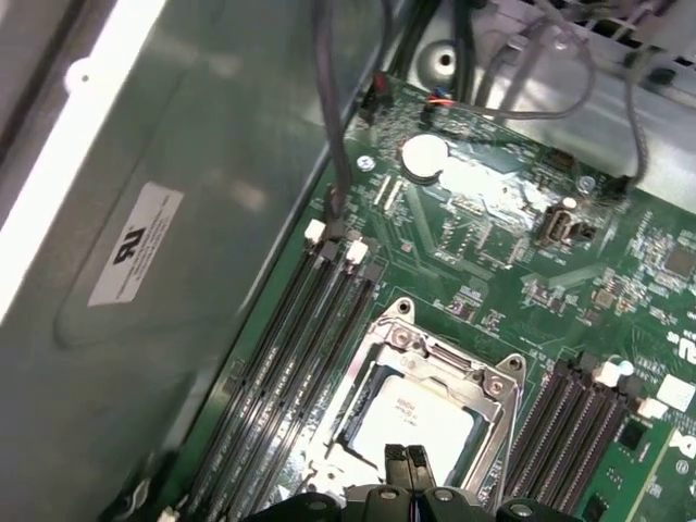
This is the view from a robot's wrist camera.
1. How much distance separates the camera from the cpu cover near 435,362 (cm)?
roughly 19.1 centimetres
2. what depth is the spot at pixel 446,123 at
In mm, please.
roughly 203 millimetres
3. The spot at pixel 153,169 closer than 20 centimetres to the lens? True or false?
true
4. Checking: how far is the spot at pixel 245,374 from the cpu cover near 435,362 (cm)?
roughly 8.7 centimetres
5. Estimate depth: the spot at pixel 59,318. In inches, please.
roughly 3.4 inches
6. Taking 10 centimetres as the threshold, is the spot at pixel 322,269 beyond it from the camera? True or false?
true
